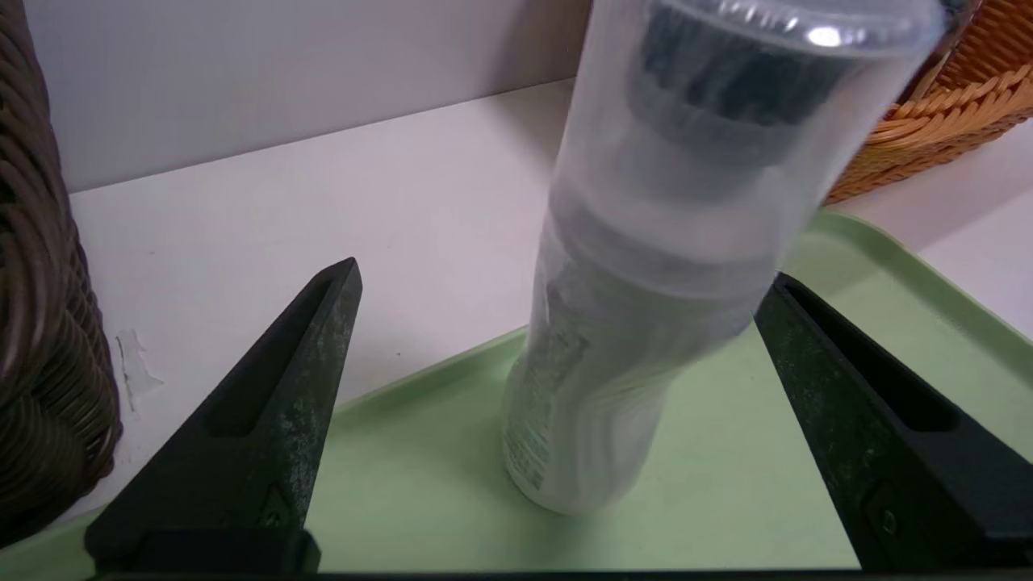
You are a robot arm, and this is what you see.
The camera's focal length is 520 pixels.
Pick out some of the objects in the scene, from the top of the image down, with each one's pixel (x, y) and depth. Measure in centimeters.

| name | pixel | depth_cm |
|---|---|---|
| orange wicker basket | [984, 89] | 19.1 |
| clear plastic bottle | [701, 137] | 6.4 |
| dark brown wicker basket | [60, 425] | 13.0 |
| green tray | [412, 477] | 17.1 |

